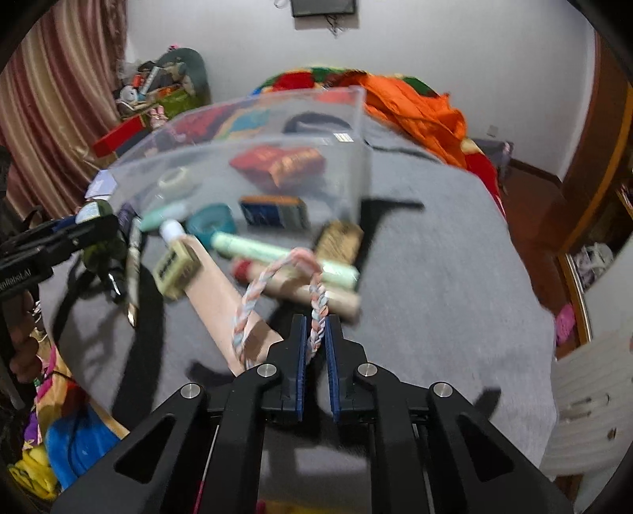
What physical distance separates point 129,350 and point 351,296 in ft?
0.507

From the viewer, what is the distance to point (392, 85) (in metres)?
0.398

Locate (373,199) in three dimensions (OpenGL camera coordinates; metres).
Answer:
(0.052, 0.053, -0.197)

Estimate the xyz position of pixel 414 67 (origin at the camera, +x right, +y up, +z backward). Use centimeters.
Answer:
(68.0, 128.6, -111.7)

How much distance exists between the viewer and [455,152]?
0.401 m

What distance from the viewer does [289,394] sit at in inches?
2.72

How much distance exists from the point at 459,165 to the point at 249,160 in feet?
1.471

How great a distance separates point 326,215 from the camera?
0.600 ft

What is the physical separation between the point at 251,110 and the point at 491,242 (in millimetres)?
305

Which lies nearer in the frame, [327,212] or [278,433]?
[278,433]

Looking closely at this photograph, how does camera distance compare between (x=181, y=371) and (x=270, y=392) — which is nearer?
(x=270, y=392)

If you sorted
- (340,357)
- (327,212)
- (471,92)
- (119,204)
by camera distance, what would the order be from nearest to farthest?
1. (340,357)
2. (327,212)
3. (119,204)
4. (471,92)

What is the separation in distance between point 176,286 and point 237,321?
0.066 metres

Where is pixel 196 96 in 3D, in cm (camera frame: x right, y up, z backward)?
(-87.8, 126.5, -139.3)

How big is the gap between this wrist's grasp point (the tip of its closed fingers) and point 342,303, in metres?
0.021

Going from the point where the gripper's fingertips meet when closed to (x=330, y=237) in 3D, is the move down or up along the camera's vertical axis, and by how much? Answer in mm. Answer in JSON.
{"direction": "up", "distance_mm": 54}

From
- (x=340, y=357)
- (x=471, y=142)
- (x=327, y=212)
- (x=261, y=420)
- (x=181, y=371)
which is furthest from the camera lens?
(x=471, y=142)

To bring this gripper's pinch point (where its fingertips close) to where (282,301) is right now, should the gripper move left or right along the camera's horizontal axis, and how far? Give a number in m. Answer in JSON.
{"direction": "left", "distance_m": 0.019}

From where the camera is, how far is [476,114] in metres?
1.224

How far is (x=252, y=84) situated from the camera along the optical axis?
143.9cm

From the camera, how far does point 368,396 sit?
0.067 m

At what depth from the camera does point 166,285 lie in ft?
0.466

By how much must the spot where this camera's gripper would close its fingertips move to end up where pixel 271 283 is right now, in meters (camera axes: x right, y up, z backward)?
(-0.025, 0.024, -0.015)

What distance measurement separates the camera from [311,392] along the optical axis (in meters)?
0.112

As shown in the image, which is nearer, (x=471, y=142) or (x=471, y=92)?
(x=471, y=142)

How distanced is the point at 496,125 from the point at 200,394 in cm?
211.7

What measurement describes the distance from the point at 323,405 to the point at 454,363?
77 millimetres
